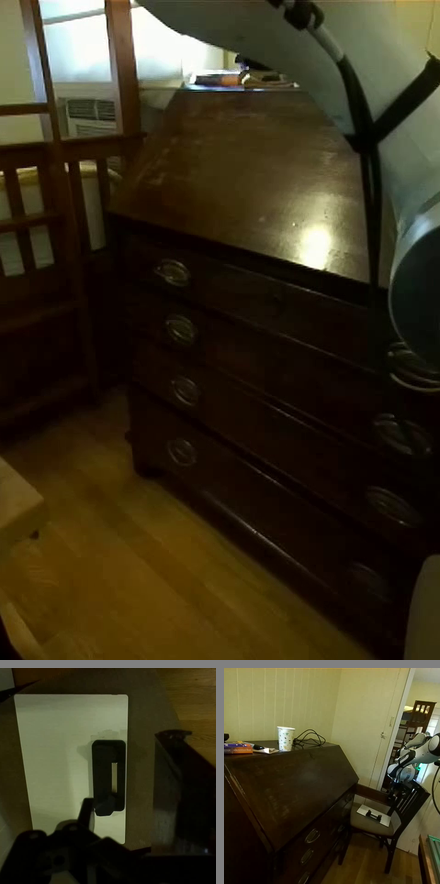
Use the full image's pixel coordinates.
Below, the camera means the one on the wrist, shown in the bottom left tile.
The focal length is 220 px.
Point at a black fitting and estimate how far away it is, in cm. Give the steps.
Pixel: (102, 755)
Endpoints: (108, 739), (108, 815)
Span in the image = 815 − 739 = 76 px
Physical span ≈ 13.4 cm
Depth = focal length × physical span / span in the image = 220 × 13.4 / 76 = 38.8 cm
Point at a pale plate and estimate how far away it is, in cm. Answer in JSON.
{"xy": [55, 743], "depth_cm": 39.8}
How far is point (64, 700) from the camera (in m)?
0.370
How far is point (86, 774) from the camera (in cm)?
41.4
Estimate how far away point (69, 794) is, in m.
0.432
